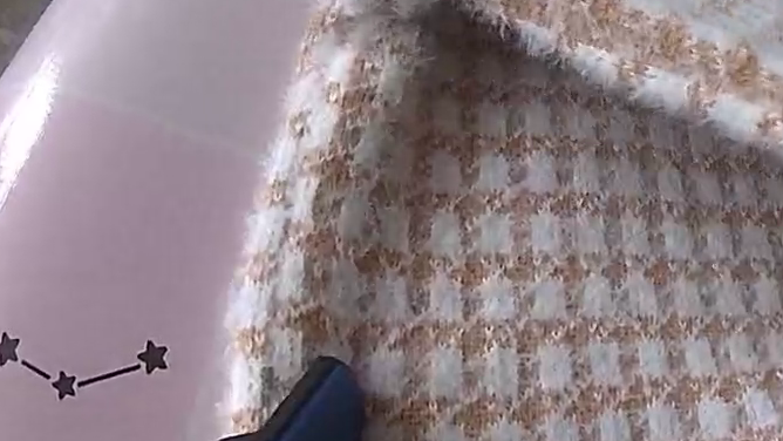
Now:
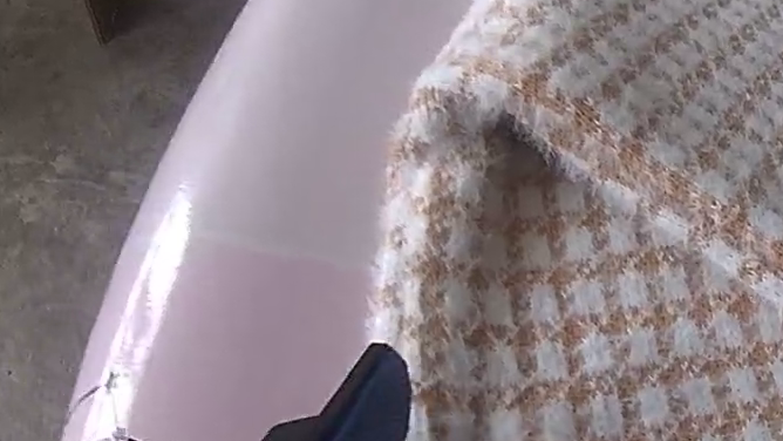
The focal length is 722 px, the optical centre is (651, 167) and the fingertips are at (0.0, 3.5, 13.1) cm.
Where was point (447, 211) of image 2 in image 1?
[363, 107]
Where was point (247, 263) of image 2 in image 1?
[123, 132]
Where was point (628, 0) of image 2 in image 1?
out of view
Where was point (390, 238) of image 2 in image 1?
[291, 125]
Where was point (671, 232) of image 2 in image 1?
[594, 177]
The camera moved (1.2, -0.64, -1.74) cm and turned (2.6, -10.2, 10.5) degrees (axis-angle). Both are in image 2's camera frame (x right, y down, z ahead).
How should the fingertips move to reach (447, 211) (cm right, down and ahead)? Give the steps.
In image 1: (363, 107)
Lens distortion: too large to triangulate
Depth by eye ≈ 15.0 cm
Right of the camera ≈ -4.4 cm
Down from the camera ≈ 0.9 cm
From the fingertips = (right, down, depth) - fingertips = (-4.4, 0.9, 15.0) - (0.0, 3.5, 13.1) = (-4.4, -2.6, 1.9) cm
Between the fingers? no
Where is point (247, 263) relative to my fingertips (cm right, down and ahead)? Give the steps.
In image 1: (123, 132)
Lens distortion: too large to triangulate
Depth by eye ≈ 15.1 cm
Right of the camera ≈ -9.6 cm
Down from the camera ≈ 2.3 cm
From the fingertips = (right, down, depth) - fingertips = (-9.6, 2.3, 15.1) - (0.0, 3.5, 13.1) = (-9.6, -1.2, 2.0) cm
Between the fingers? no
